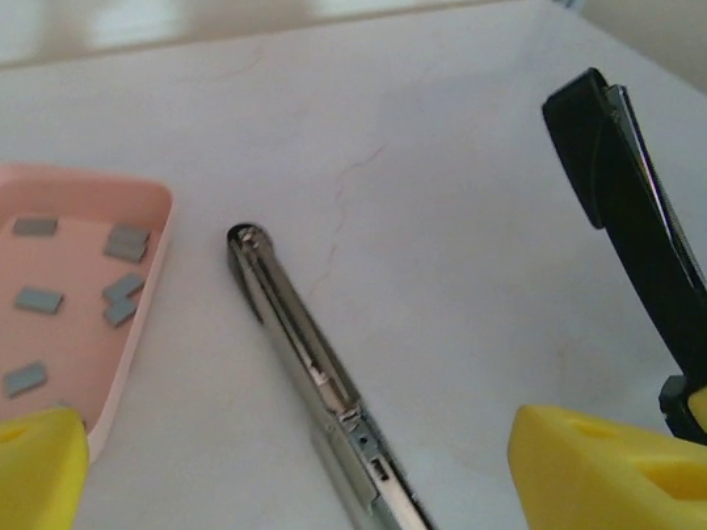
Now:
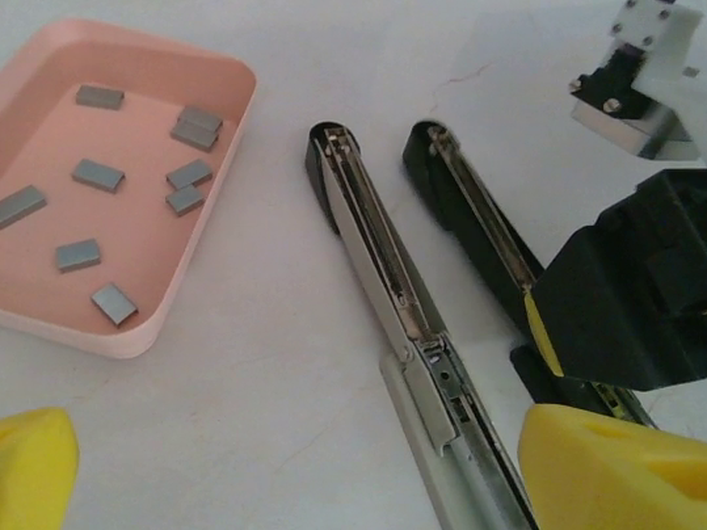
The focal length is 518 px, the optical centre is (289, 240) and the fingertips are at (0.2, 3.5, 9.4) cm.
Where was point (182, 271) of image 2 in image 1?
[122, 379]
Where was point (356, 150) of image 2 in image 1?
[268, 246]
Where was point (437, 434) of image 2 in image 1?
[364, 495]
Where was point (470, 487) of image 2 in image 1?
out of view
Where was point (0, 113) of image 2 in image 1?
out of view
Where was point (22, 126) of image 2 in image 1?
out of view
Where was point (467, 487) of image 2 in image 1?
out of view
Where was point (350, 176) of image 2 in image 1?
[266, 270]
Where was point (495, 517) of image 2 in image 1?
out of view
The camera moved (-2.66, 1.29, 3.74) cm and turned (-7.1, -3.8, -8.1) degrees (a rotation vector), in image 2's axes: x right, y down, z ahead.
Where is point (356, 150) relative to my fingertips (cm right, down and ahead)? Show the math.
Match in image 1: (268, 246)
Lens distortion: small
Corrected for the turn = (268, 246) rotated by (7.1, 3.8, 8.1) degrees = (306, 181)
Disparity in x = 306 - 356 = -50 px
Pixels from centre = 306 - 289 = 17 px
Depth = (focal length * move right - pixels from centre * move ahead) / disparity = (518 * (-2.66) - 17 * 3.74) / (-50) = (-1377.88 - 63.58) / (-50) = -1441.46 / (-50) = 28.8 cm
Right of the camera = (x - centre x) * depth / focal length = (356 - 289) * 28.8 / 518 = 3.7 cm
Down from the camera = (y - centre y) * depth / focal length = (150 - 240) * 28.8 / 518 = -5.0 cm
Offset = (right, down, depth) - fingertips = (3.7, -5.0, 28.8) - (0.2, 3.5, 9.4) = (3.5, -8.5, 19.4) cm
Between the fingers? no
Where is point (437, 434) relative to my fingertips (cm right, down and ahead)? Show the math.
Match in image 1: (364, 495)
Lens distortion: small
Corrected for the turn = (364, 495) rotated by (7.1, 3.8, 8.1) degrees = (364, 431)
Disparity in x = 364 - 437 = -73 px
Pixels from centre = 364 - 289 = 75 px
Depth = (focal length * move right - pixels from centre * move ahead) / disparity = (518 * (-2.66) - 75 * 3.74) / (-73) = (-1377.88 - 280.5) / (-73) = -1658.38 / (-73) = 22.7 cm
Right of the camera ~ 6.6 cm
Down from the camera ~ 8.6 cm
Offset = (right, down, depth) - fingertips = (6.6, 8.6, 22.7) - (0.2, 3.5, 9.4) = (6.4, 5.1, 13.3) cm
Between the fingers? no
